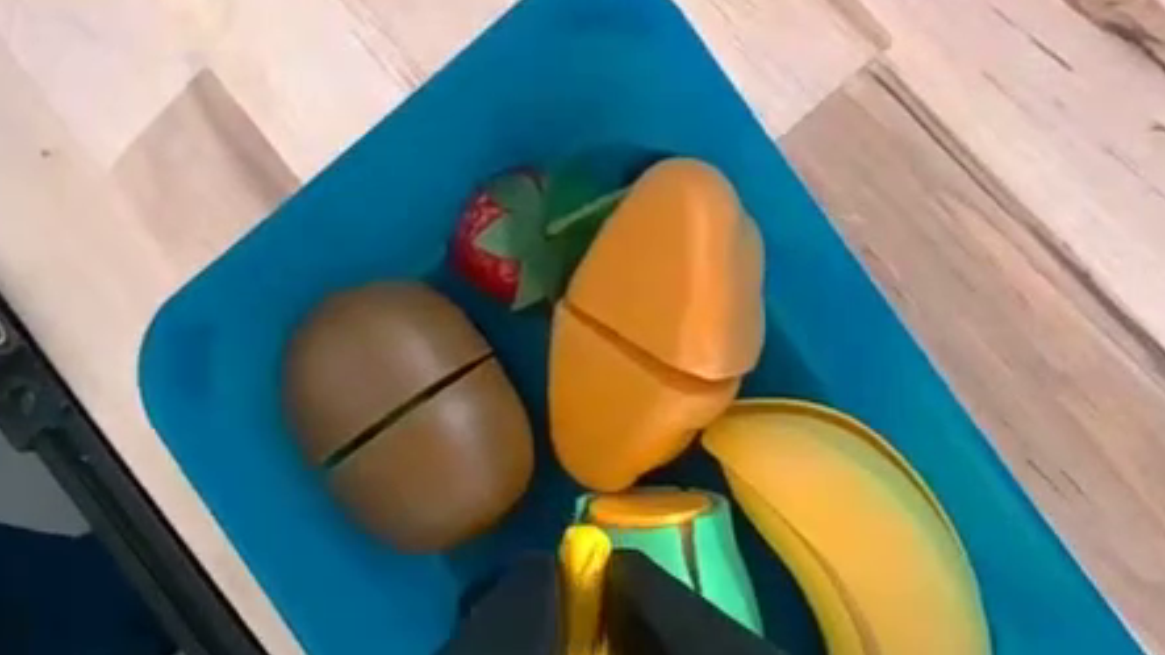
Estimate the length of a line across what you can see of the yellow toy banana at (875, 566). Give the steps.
Physical size ≈ 3.4 cm
Endpoints: (807, 604), (950, 525)
Size in pixels = sqrt((950 - 807)^2 + (604 - 525)^2) = 163 px
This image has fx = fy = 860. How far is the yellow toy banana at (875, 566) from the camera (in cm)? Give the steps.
Depth = focal length * physical size / size in pixels = 860 * 3.4 / 163 = 17.9 cm
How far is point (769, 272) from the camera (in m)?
0.18
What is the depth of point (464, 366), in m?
0.19
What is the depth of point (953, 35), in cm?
19.6
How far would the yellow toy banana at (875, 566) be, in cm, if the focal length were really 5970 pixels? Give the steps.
Depth = focal length * physical size / size in pixels = 5970 * 3.4 / 163 = 124.5 cm
